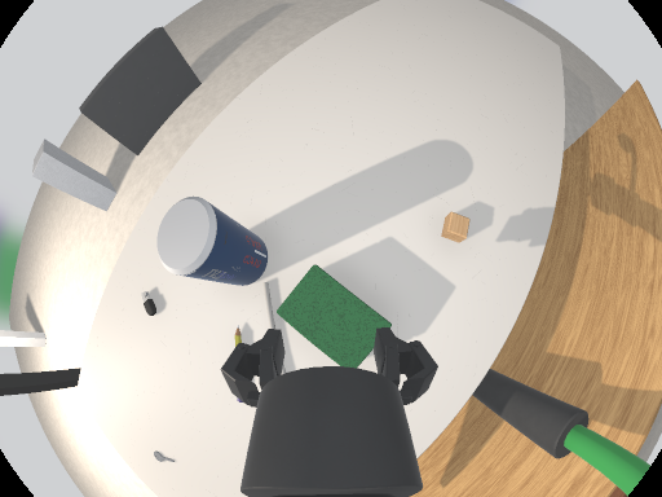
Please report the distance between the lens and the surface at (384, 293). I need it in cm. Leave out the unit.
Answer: 25.8
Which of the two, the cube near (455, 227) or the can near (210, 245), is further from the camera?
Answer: cube
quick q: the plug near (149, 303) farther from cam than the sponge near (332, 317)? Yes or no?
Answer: Yes.
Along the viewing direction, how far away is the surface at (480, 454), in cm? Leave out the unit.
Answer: 35.2
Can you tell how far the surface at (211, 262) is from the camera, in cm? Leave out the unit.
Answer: 17.1
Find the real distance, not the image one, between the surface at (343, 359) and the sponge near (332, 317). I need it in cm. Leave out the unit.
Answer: 4.2
